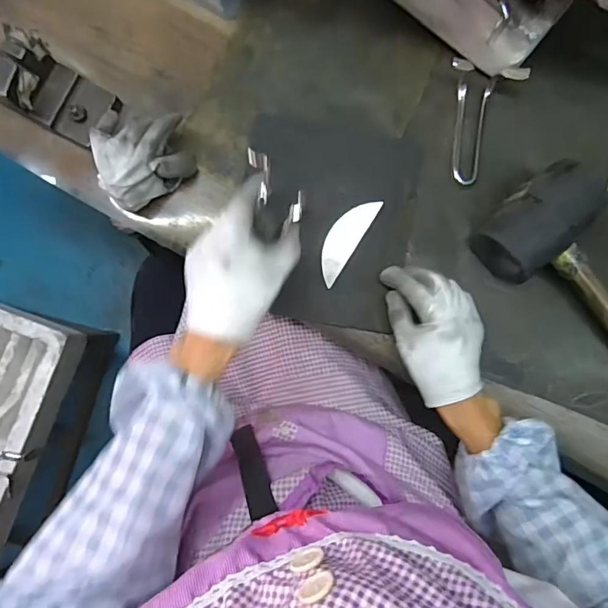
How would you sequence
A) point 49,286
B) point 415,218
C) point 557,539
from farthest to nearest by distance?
1. point 49,286
2. point 415,218
3. point 557,539

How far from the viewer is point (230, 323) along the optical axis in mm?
375

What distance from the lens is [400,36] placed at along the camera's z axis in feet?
1.767

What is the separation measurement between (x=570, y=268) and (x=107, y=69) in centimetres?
52.6

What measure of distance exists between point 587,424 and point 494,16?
41.7 cm

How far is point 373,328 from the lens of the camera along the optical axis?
505mm

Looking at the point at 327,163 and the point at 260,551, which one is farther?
the point at 327,163

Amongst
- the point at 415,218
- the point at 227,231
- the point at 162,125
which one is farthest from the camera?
the point at 415,218

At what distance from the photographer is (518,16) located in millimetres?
447

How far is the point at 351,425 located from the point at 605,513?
0.234 metres

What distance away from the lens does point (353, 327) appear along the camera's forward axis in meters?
0.513

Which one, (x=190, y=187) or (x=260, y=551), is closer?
(x=260, y=551)

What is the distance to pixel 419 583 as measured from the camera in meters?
0.250

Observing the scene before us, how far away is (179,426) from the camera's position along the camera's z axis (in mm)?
367

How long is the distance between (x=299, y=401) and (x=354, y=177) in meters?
0.253

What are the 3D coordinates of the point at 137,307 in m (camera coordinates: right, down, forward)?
(-0.236, 0.005, 0.694)

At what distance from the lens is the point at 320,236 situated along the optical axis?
505mm

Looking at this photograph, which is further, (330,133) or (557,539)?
(330,133)

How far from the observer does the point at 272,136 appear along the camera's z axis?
1.721 ft

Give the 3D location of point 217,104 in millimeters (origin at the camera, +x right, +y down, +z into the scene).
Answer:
(-94, -216, 530)

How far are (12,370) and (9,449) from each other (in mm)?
121

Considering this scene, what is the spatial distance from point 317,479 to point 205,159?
0.344m

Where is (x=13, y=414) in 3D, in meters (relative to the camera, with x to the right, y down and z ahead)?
(-0.444, 0.169, 0.745)
